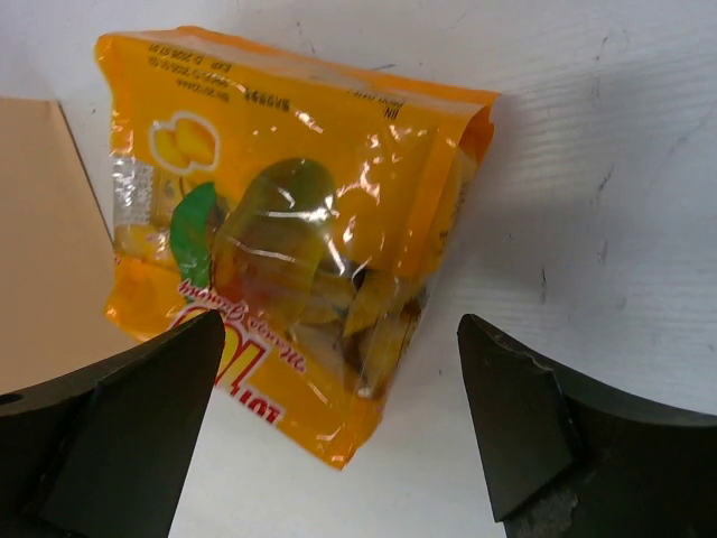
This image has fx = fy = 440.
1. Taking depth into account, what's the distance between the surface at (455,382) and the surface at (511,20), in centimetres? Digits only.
15.2
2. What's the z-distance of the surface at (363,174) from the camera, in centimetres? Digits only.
12.5
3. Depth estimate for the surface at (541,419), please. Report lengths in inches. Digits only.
3.3
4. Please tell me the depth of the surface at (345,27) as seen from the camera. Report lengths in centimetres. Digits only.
18.4
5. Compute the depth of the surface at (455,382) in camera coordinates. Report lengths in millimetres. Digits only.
208
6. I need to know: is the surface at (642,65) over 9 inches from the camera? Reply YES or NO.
NO.
